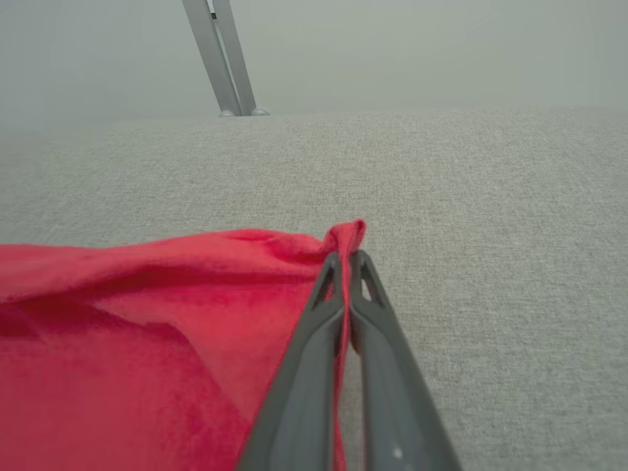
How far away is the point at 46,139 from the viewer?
1.160 feet

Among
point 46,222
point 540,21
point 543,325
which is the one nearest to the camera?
point 543,325

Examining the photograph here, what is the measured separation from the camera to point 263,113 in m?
0.665

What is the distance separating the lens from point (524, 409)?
0.120 meters

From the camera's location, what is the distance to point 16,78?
26.35 inches

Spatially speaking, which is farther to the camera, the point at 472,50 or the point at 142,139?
the point at 472,50

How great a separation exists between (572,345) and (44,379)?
0.751 feet

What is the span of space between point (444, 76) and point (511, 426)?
1.981ft

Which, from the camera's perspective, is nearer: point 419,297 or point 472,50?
point 419,297

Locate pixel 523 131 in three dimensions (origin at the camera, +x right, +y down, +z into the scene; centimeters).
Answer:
(18.1, -9.1, 26.6)

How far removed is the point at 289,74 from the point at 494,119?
0.427m

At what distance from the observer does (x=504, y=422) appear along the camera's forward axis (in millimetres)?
118

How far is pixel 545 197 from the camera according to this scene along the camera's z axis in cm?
20.0

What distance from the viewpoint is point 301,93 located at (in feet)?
2.063

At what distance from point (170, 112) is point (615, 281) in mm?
758

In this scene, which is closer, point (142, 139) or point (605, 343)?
point (605, 343)

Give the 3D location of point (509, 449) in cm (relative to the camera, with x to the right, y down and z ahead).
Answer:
(7.2, 7.9, 11.2)

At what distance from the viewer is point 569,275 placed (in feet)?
0.517

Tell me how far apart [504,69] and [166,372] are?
67.4cm

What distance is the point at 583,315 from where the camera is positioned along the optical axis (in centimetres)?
14.2

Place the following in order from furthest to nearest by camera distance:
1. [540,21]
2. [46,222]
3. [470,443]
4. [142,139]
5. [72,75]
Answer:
1. [72,75]
2. [540,21]
3. [142,139]
4. [46,222]
5. [470,443]

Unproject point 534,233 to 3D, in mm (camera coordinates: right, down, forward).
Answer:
(129, -1, 179)

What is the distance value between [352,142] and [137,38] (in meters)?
0.548
